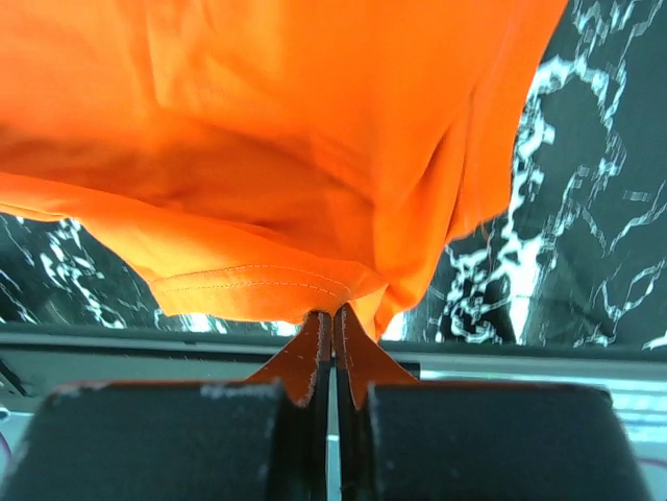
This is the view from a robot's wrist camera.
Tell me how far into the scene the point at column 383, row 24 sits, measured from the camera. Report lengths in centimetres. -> That's 19.1cm.
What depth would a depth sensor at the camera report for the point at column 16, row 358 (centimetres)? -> 43.2cm.
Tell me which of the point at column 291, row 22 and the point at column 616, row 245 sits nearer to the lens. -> The point at column 291, row 22, by the look of it.
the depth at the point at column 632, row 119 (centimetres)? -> 21.7cm or so.
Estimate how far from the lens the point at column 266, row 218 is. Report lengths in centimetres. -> About 24.8cm from the camera.
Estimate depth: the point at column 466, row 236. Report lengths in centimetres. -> I'd estimate 27.5cm.
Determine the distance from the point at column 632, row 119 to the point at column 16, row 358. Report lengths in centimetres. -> Just about 57.7cm.
